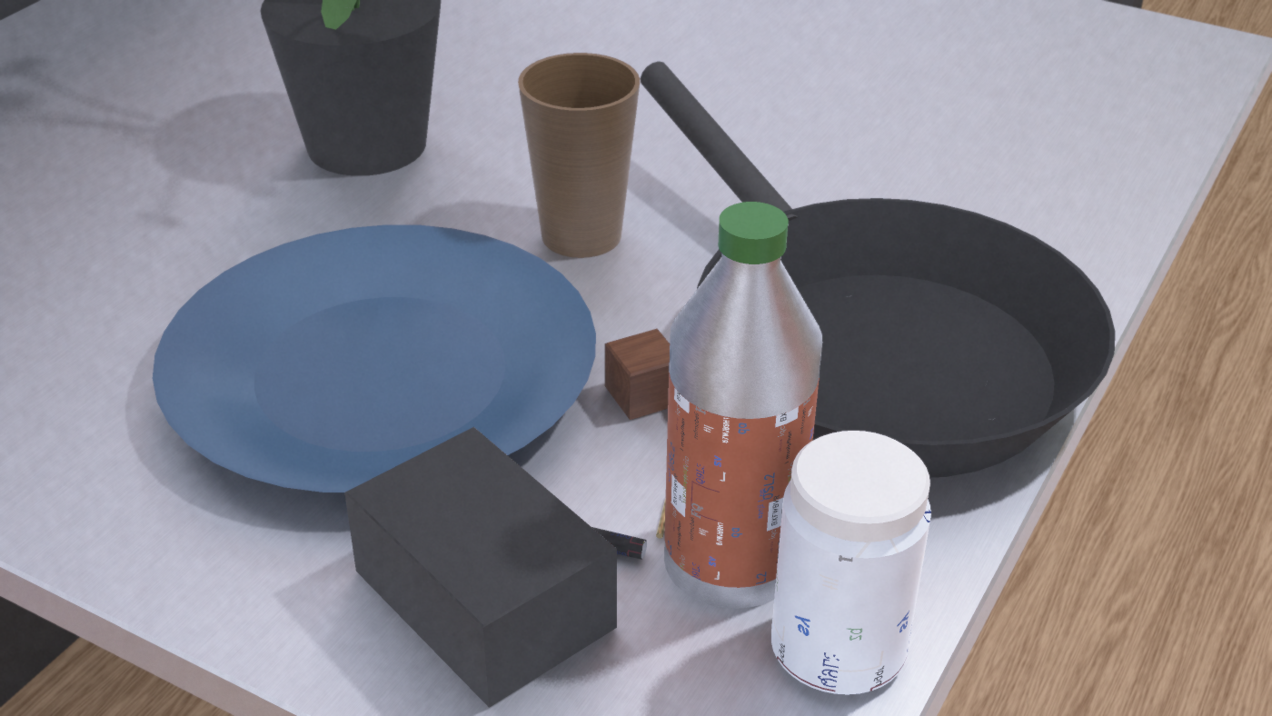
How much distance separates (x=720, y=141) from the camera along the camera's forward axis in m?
1.025

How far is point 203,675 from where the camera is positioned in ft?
2.460

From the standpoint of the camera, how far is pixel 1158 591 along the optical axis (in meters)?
1.686

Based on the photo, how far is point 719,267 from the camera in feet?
2.266

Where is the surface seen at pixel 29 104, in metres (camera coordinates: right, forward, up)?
(-0.457, 1.177, 0.192)

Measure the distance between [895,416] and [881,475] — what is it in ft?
0.689

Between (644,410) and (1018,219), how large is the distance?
332 mm

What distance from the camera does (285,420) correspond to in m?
0.882

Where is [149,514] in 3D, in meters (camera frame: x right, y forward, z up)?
(-0.258, 0.827, -0.083)

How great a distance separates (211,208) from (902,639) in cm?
58.5

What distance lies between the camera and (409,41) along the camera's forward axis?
1.037 meters

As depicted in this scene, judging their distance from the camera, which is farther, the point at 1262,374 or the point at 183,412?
the point at 1262,374

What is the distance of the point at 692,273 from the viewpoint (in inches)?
39.68

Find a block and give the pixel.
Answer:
[638,372]

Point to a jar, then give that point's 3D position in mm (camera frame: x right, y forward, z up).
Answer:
[849,561], at (92, 674, -88)

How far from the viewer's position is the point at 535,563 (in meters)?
0.722

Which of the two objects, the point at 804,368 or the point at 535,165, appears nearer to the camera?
the point at 804,368

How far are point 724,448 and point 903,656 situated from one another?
0.132 m

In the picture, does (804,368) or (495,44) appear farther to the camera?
(495,44)
